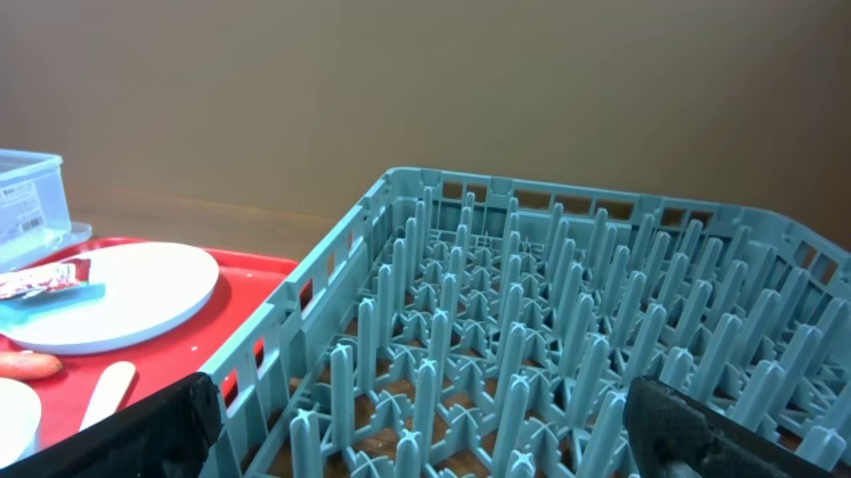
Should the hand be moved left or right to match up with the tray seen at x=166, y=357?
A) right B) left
B
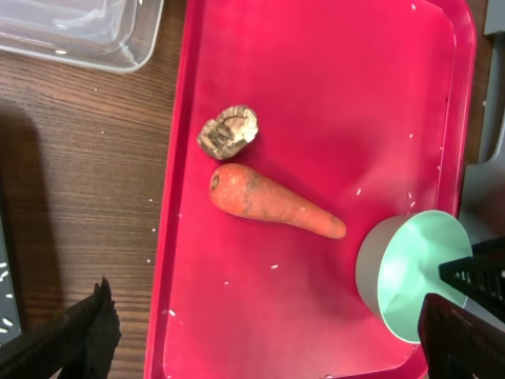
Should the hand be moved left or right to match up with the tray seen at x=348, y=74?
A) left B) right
B
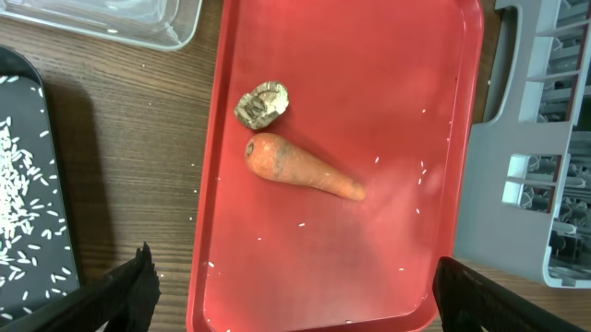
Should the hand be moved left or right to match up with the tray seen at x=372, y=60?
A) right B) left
A
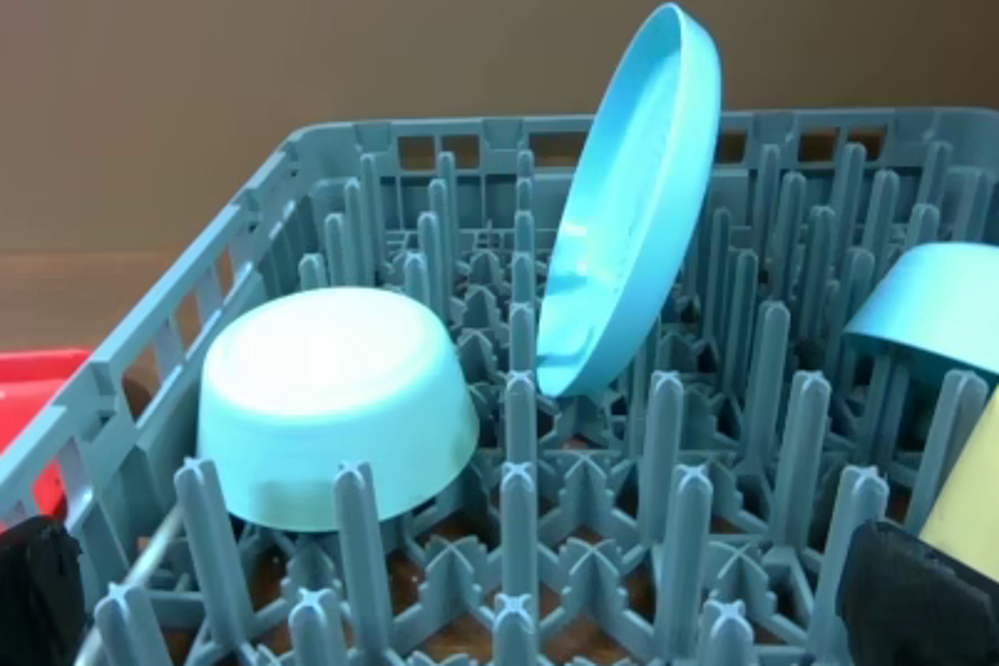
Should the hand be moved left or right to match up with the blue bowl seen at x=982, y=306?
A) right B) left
A
